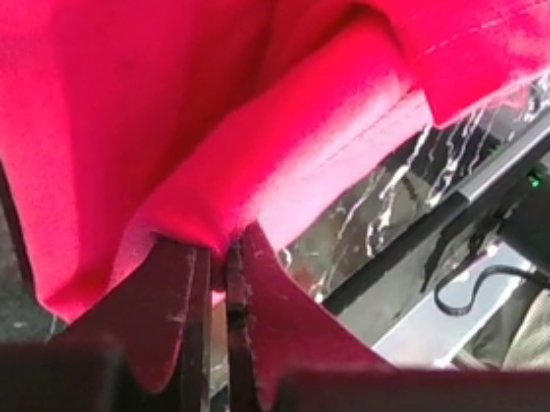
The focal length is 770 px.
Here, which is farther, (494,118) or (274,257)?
(494,118)

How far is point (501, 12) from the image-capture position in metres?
0.163

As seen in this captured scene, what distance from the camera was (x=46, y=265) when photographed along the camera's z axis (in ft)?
0.640

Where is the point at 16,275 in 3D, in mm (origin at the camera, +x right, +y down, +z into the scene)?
(-68, 18, 200)

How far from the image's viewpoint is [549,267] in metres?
0.578

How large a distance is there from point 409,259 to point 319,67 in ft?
1.265

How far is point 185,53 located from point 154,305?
0.097 meters

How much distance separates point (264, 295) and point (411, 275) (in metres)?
0.462

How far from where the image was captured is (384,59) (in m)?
0.154

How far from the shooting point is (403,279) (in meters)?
0.536

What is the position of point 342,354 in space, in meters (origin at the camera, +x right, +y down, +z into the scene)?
(0.007, 0.015, 0.082)

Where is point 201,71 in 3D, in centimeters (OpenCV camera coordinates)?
(-1.8, -3.3, 18.6)

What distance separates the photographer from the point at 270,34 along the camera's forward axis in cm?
19.6

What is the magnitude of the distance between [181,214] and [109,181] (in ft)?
0.215

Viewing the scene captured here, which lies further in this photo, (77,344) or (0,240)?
(0,240)

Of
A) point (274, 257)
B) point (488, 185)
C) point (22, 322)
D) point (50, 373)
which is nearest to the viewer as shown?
point (50, 373)

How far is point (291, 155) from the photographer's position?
0.138m

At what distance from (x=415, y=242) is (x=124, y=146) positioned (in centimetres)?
35.9

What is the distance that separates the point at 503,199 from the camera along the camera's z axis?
1.888 ft

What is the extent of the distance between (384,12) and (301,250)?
206 mm

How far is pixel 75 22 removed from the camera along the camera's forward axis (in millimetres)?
142

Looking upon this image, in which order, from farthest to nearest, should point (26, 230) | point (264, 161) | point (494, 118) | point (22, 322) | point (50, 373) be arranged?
1. point (494, 118)
2. point (22, 322)
3. point (26, 230)
4. point (264, 161)
5. point (50, 373)

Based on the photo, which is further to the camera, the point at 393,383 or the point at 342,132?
the point at 342,132
